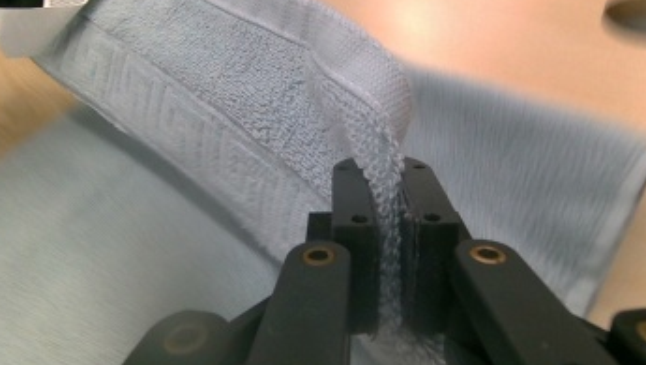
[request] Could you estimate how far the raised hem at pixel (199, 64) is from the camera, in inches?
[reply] 7 in.
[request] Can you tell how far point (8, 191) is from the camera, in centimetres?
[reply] 29 cm.
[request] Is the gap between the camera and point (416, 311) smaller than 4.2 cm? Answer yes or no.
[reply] No.
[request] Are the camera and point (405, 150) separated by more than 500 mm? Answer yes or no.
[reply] No.
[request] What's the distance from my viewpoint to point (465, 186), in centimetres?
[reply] 19 cm.
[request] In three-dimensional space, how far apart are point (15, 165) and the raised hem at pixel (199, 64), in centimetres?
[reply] 21 cm.
